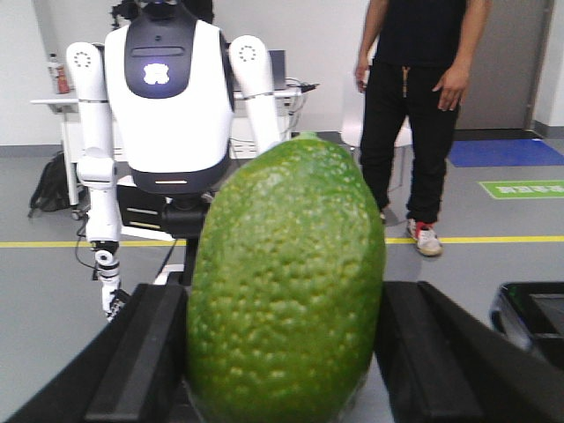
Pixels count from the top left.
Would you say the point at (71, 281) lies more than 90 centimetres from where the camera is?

Yes

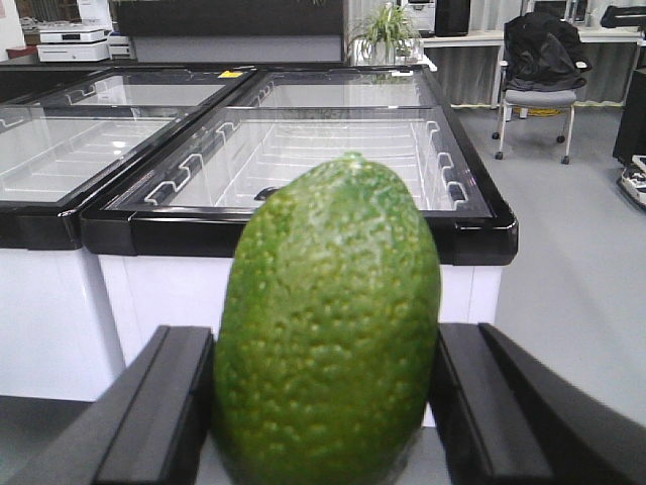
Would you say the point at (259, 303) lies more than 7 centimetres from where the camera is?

Yes

